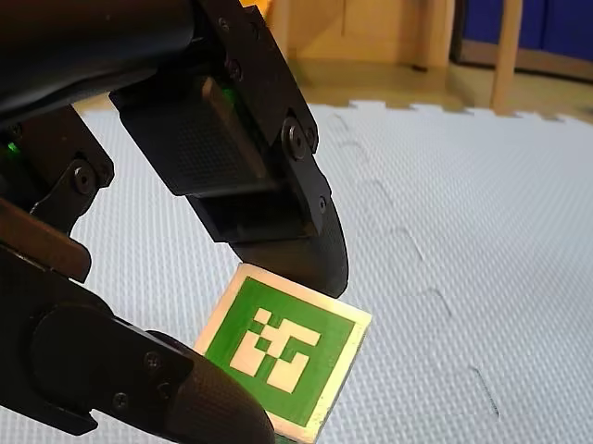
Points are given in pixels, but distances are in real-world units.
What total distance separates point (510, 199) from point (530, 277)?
0.084 metres

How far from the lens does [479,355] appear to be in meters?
0.278

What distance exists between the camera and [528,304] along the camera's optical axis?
12.04 inches

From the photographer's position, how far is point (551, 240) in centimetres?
35.5

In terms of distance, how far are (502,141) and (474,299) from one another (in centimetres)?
20.7

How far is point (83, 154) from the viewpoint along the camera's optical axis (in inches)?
5.22

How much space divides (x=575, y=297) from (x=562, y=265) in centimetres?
2.9

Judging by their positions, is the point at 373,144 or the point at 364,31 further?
the point at 364,31

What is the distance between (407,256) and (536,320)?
0.083m

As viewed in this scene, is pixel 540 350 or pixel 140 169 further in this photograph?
pixel 140 169

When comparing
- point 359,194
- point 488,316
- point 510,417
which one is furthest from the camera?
point 359,194

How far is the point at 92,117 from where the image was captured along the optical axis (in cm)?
47.0

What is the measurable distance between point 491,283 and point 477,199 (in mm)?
87

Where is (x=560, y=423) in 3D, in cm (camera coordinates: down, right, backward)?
(7.5, 14.0, -24.1)

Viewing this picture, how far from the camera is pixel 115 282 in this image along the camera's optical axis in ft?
1.042

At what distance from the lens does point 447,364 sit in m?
0.274

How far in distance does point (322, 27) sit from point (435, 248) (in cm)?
240.9

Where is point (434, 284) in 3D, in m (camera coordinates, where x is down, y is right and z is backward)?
(0.014, 0.096, -0.319)

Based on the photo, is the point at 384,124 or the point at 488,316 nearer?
the point at 488,316

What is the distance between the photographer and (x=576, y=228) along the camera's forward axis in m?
0.367

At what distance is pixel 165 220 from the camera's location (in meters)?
0.363

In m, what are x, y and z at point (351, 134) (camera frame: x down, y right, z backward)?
(-0.090, 0.075, -0.452)

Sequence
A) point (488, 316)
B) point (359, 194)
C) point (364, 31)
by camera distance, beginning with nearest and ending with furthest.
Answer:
point (488, 316), point (359, 194), point (364, 31)
